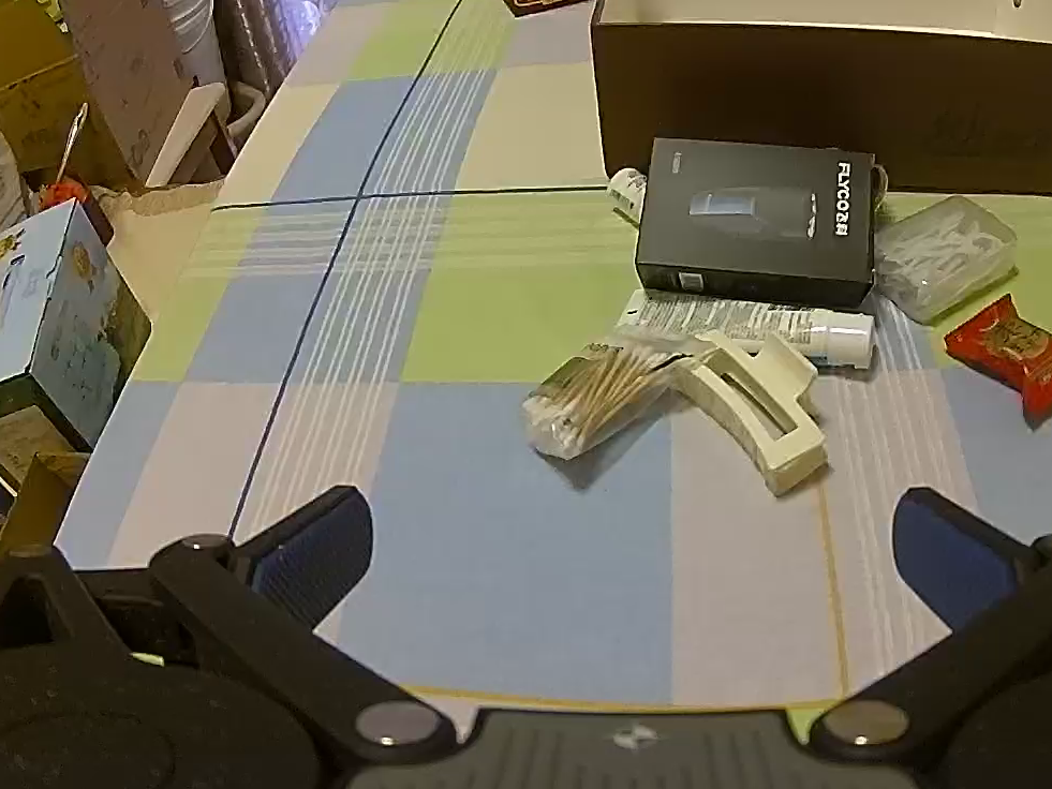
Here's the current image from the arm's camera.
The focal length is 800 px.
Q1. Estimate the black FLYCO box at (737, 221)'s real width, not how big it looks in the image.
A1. Maybe 88 mm.

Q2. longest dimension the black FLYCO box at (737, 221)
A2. 127 mm, roughly.

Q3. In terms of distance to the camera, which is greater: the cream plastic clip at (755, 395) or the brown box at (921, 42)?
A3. The brown box is the more distant one.

